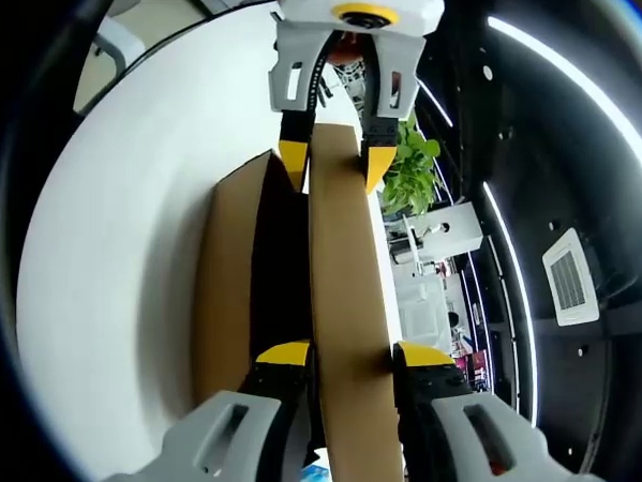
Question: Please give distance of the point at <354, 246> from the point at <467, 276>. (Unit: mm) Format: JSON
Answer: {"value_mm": 5835}

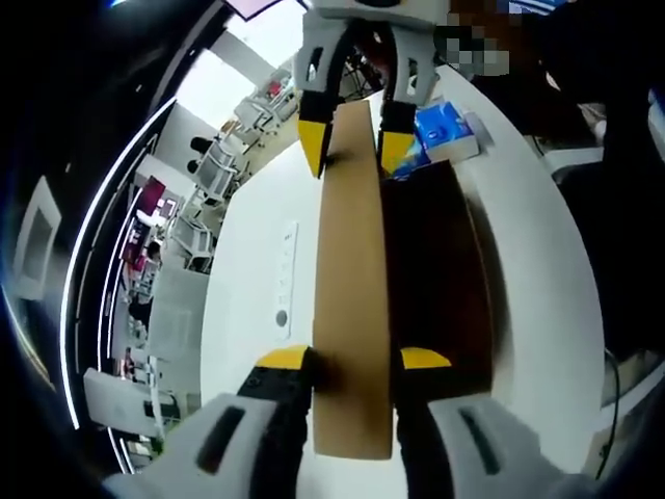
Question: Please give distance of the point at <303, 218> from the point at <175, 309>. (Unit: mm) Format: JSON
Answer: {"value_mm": 799}

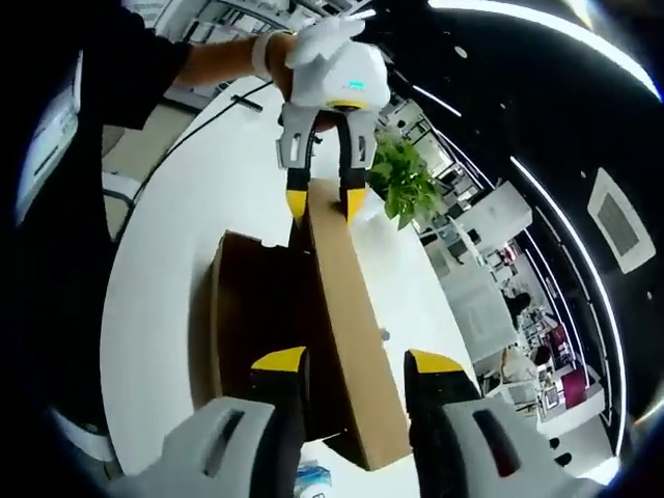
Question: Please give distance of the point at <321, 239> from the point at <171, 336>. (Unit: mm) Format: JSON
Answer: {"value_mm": 265}

